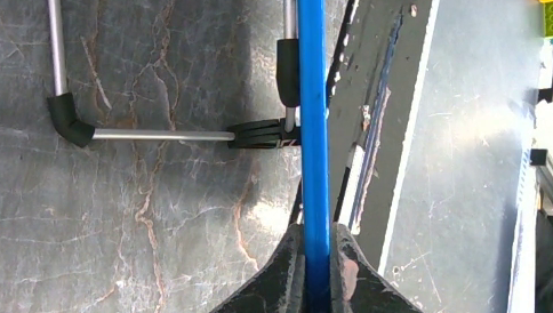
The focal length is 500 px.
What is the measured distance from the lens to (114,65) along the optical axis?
0.252m

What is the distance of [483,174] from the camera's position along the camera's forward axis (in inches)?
24.14

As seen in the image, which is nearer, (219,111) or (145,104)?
(145,104)

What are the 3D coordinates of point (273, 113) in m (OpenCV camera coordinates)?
(-0.001, -0.028, 0.332)

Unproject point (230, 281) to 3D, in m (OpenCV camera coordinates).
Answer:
(-0.028, 0.077, 0.304)

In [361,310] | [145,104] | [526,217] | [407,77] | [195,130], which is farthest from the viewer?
[526,217]

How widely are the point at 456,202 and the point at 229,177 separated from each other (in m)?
0.339

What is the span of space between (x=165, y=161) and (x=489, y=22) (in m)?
0.528

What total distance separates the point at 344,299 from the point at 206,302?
21.6 cm

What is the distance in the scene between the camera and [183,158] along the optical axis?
281mm

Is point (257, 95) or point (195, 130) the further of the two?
point (257, 95)

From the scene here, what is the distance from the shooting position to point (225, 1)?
305 millimetres

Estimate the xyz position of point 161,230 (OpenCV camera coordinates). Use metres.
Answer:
(-0.061, 0.040, 0.270)

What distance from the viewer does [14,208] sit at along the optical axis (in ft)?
0.715

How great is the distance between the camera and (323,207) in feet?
0.375

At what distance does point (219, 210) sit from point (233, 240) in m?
0.022

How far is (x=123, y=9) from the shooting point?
10.10 inches

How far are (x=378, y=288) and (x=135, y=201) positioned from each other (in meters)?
0.189

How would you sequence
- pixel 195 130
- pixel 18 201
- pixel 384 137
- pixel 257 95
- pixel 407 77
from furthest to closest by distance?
pixel 407 77
pixel 384 137
pixel 257 95
pixel 195 130
pixel 18 201

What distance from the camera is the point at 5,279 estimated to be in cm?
21.5

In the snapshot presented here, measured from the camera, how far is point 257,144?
1.019 feet

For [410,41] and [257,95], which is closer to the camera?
[257,95]

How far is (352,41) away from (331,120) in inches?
2.84
